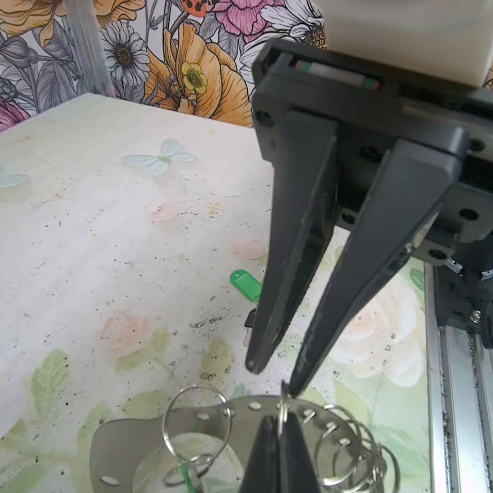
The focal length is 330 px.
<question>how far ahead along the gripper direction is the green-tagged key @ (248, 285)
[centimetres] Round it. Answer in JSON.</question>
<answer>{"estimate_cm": 24}</answer>
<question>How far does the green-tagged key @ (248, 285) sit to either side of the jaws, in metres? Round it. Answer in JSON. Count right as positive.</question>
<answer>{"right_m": -0.04}</answer>
